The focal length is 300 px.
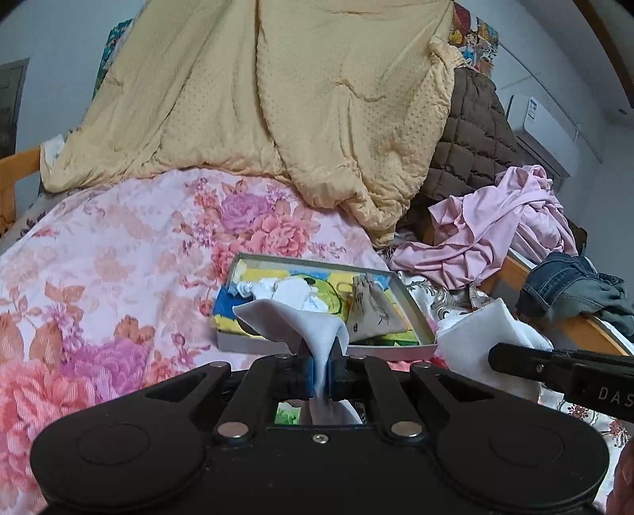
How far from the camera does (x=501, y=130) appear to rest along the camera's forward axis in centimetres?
85.8

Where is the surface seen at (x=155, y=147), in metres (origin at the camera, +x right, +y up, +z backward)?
(-0.453, 0.347, -0.665)

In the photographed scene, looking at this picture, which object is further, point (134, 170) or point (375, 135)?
point (375, 135)

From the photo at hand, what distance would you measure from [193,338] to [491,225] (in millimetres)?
690

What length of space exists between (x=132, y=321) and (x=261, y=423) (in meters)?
0.364

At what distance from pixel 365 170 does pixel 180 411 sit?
2.939 feet

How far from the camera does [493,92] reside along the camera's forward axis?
31.08 inches

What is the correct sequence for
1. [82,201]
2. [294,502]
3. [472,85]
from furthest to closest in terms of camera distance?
[472,85], [82,201], [294,502]

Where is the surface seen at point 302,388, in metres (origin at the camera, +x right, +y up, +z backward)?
(-0.007, -0.044, -0.107)

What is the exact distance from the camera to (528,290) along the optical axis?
47.9 centimetres

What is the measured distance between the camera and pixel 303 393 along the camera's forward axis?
0.108 m

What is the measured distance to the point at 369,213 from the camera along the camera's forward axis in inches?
30.87

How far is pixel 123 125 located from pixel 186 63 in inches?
11.31

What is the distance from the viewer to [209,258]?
0.572 m

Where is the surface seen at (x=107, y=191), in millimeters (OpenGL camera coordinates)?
(-491, 191, -533)

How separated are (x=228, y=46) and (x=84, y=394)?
1012 millimetres

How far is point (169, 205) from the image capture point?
1.953 ft

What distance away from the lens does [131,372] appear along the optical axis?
28.1 centimetres

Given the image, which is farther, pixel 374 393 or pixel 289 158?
pixel 289 158

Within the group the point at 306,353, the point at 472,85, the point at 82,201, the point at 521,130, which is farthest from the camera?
the point at 521,130

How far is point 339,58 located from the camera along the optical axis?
89.6 centimetres

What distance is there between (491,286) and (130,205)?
2.853 feet

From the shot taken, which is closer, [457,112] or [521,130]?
[457,112]
